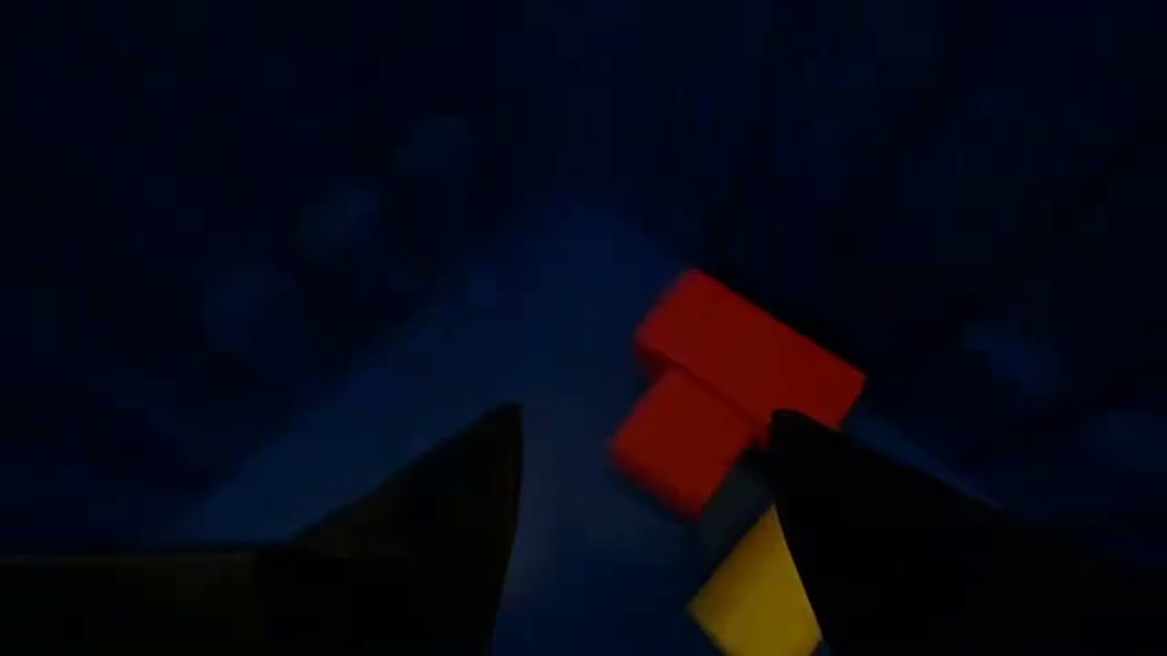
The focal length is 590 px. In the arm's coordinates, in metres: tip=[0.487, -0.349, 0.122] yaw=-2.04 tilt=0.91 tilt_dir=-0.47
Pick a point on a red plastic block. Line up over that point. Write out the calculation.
Red plastic block: at (682, 438)
Spot straight below the gripper: (623, 530)
Gap right in the picture ≈ 0.016 m
Gap up in the picture ≈ 0.018 m
Picture right, in the arm's axes = (cos(yaw), sin(yaw)) = (cos(-2.04), sin(-2.04)) = (-0.452, -0.892)
Picture up, in the arm's axes = (-sin(yaw), cos(yaw)) = (0.892, -0.452)
Move = gap right · picture right + gap up · picture up = 0.016 · (-0.452, -0.892) + 0.018 · (0.892, -0.452) = (0.009, -0.022) m
Goal = tip + move = (0.487, -0.349) + (0.009, -0.022) = (0.496, -0.371) m
Distance to move = √(0.009² + (-0.022)²) = 0.024 m
Lined up before the move (within 0.02 m)? 0.024 ≥ 0.02, so no
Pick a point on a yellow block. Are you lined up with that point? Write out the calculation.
Yellow block: at (752, 611)
Spot straight below the gripper: (623, 530)
Gap right in the picture ≈ 0.031 m
Gap up in the picture ≈ -0.024 m
Picture right, in the arm's axes = (cos(yaw), sin(yaw)) = (cos(-2.04), sin(-2.04)) = (-0.452, -0.892)
Picture up, in the arm's axes = (-sin(yaw), cos(yaw)) = (0.892, -0.452)
Move = gap right · picture right + gap up · picture up = 0.031 · (-0.452, -0.892) + (-0.024) · (0.892, -0.452) = (-0.035, -0.017) m
Goal = tip + move = (0.487, -0.349) + (-0.035, -0.017) = (0.452, -0.366) m
Distance to move = √((-0.035)² + (-0.017)²) = 0.039 m
Lined up (within 0.02 m)? 0.039 ≥ 0.02, so no
